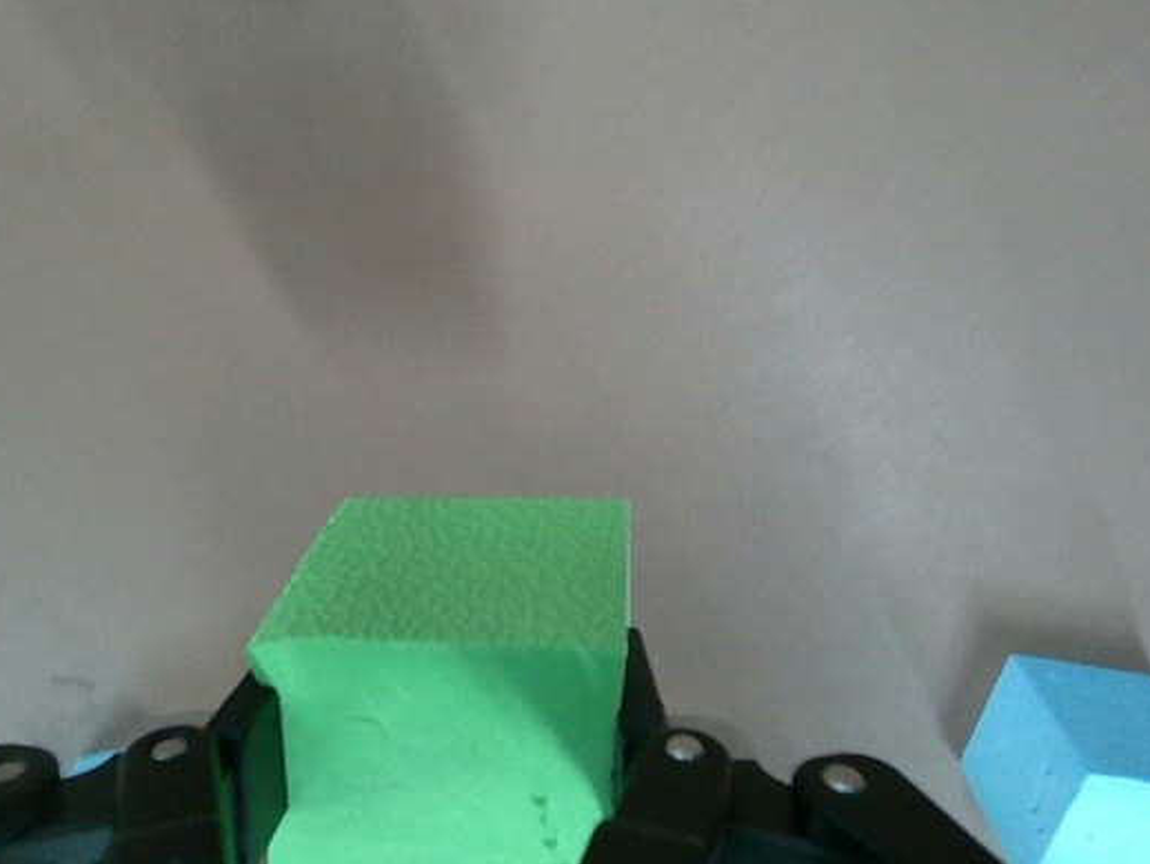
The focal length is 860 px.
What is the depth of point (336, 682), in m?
0.129
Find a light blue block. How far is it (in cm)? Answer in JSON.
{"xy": [1088, 765], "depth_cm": 28.7}
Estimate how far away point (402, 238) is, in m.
0.294
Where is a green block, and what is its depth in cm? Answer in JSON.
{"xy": [442, 645], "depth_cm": 12.6}
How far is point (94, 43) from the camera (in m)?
0.277
